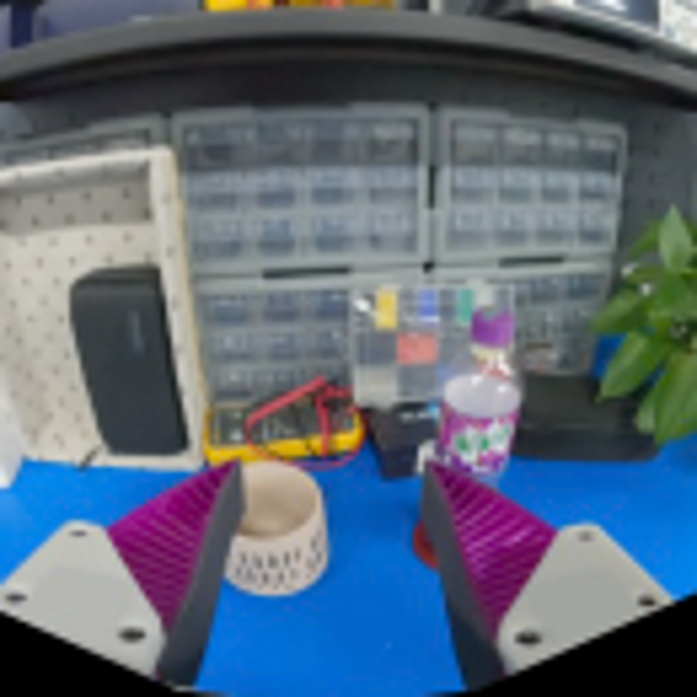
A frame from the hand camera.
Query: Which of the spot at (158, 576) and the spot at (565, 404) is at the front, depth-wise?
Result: The spot at (158, 576)
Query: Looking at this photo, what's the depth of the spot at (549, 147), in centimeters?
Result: 49.0 cm
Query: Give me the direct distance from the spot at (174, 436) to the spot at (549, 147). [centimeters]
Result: 55.2 cm
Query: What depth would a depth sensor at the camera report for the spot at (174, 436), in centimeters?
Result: 49.5 cm
